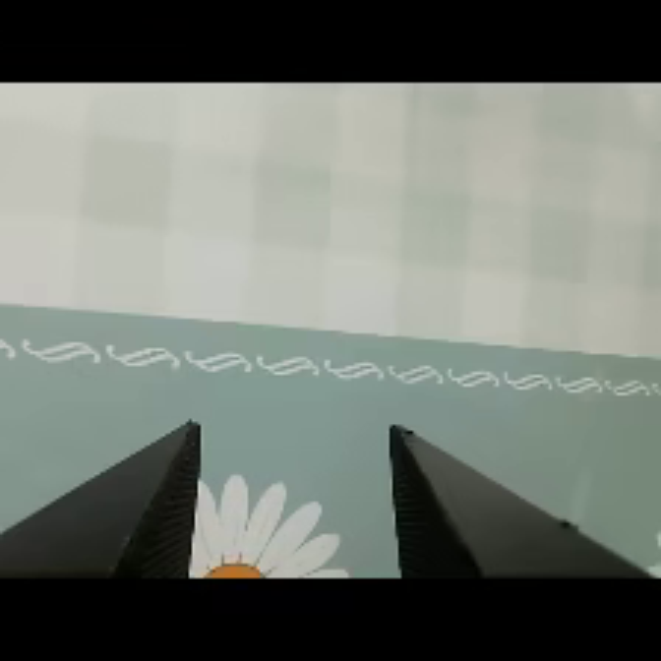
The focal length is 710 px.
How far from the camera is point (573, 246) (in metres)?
0.397

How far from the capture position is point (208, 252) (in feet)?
1.073

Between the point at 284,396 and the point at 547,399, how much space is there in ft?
0.502

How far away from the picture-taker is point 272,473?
1.110 feet

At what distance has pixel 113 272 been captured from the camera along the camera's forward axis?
0.313 metres

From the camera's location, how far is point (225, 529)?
33.0 cm

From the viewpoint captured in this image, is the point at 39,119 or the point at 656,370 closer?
the point at 39,119

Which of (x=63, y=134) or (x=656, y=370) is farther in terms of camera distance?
(x=656, y=370)

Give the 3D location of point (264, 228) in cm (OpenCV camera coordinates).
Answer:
(-2.1, -5.4, 33.6)

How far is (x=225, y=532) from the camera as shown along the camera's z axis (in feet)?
1.082

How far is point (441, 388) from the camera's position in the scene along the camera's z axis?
37.0cm

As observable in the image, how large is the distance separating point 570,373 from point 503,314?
56 mm

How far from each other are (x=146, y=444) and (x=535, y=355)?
0.214 meters

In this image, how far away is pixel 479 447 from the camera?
1.240ft

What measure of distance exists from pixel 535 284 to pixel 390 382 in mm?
102

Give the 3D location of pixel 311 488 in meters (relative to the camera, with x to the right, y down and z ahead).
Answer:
(0.002, 0.071, 0.345)

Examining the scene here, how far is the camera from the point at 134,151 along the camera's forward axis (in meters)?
0.315

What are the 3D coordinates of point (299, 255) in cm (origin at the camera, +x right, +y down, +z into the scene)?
(-0.4, -4.2, 34.2)

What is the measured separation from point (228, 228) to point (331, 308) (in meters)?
0.063

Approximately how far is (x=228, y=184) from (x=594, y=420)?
0.244 m
